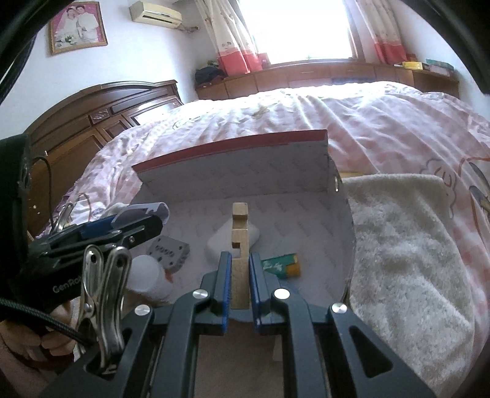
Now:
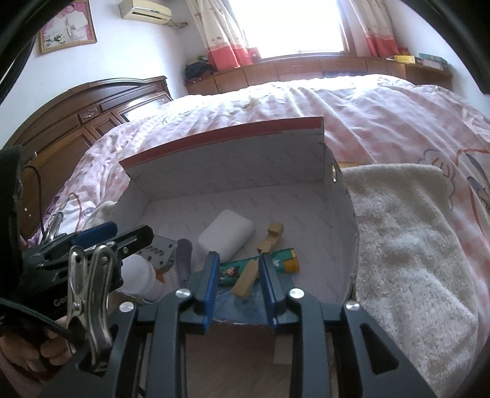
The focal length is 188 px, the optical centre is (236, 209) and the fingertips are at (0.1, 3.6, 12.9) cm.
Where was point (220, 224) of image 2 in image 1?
[229, 229]
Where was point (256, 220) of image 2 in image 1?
[263, 225]
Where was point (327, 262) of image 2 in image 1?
[328, 267]
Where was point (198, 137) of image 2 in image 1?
[209, 146]
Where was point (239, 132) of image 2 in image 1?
[248, 142]
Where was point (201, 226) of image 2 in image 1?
[211, 229]
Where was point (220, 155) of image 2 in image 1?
[229, 163]
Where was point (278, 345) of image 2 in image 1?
[277, 344]
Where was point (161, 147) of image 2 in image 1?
[172, 154]
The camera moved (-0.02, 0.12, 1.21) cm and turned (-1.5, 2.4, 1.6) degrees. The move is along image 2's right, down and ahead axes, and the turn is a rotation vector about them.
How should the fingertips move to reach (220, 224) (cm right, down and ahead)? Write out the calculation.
Same point in image 1: (229, 229)
Lens distortion: small
Without the rotation = (229, 229) rotated by (1.5, -2.4, -1.6) degrees = (222, 224)
Shift in x = 222 - 220 = 2 px, too small to triangulate
Depth by eye ~ 18.8 cm
Right of the camera = (x - centre x) * depth / focal length = (220 - 236) * 18.8 / 188 = -1.6 cm
Down from the camera = (y - centre y) * depth / focal length = (224 - 209) * 18.8 / 188 = 1.5 cm
Offset = (right, down, depth) - fingertips = (-1.6, 1.5, 18.8) - (0.1, 3.6, 12.9) = (-1.7, -2.1, 5.9) cm
Between the fingers? no
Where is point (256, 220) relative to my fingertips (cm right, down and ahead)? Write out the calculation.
Same point in image 1: (263, 225)
Lens distortion: small
Without the rotation = (263, 225) rotated by (1.5, -2.4, -1.6) degrees = (255, 219)
Shift in x = 255 - 256 = -1 px, too small to triangulate
Depth by eye ~ 20.4 cm
Right of the camera = (x - centre x) * depth / focal length = (256 - 236) * 20.4 / 188 = 2.2 cm
Down from the camera = (y - centre y) * depth / focal length = (220 - 209) * 20.4 / 188 = 1.2 cm
Offset = (right, down, depth) - fingertips = (2.2, 1.2, 20.4) - (0.1, 3.6, 12.9) = (2.1, -2.4, 7.5) cm
Between the fingers? no
